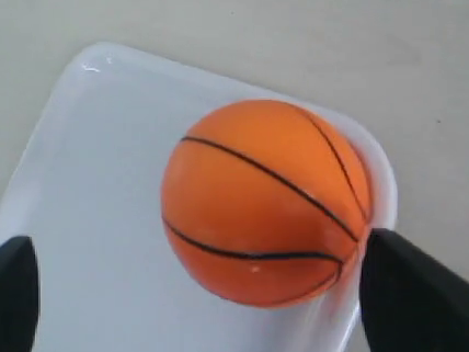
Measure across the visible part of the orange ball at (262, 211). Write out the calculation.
Real size ≈ 5.6 cm
Opposite edges: (230, 300), (301, 107)
Size in the image = sqrt((301 - 230)^2 + (300 - 107)^2) = 206 px
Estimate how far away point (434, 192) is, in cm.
16.3
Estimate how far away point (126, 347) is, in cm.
21.0
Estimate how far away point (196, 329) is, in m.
0.194
